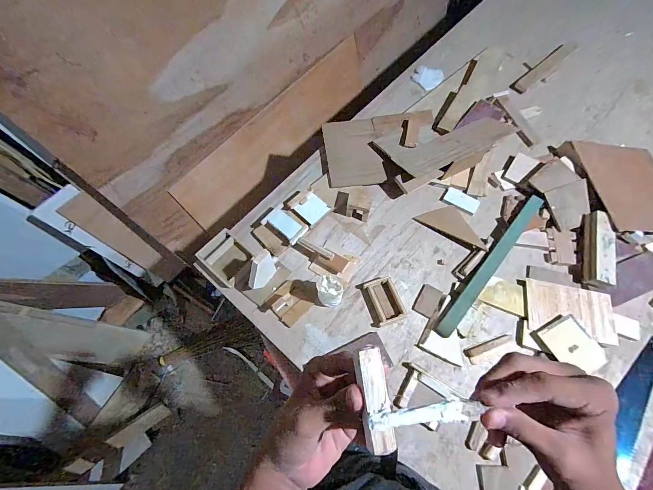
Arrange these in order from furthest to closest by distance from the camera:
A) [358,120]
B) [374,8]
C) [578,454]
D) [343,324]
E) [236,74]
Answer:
[374,8] → [236,74] → [358,120] → [343,324] → [578,454]

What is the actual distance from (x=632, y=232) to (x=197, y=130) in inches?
57.47

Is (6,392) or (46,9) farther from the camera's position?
(6,392)

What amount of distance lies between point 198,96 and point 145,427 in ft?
4.767

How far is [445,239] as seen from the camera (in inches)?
34.19

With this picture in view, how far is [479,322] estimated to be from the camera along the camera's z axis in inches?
29.71

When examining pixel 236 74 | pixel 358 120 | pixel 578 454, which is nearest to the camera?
pixel 578 454

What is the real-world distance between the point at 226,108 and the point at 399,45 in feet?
4.692

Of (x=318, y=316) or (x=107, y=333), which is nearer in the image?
(x=318, y=316)

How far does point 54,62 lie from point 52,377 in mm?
1202

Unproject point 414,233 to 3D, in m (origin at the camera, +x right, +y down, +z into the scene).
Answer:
(0.264, -0.033, 0.880)

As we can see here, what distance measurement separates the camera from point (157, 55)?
1.005 metres

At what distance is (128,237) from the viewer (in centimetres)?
130.7

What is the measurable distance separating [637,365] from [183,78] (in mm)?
1597

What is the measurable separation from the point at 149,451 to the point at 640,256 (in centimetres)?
194.6

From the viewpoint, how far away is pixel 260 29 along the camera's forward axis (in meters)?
1.172

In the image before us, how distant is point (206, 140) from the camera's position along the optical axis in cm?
120.9

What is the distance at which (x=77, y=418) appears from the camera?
1304mm

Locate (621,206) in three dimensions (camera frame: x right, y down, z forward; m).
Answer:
(0.874, -0.115, 0.873)

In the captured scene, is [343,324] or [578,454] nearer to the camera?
[578,454]

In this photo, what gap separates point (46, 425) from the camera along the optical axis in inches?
49.34

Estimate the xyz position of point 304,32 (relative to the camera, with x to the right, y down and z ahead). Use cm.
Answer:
(-9.9, -95.8, 132.7)

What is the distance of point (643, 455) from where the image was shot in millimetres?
637
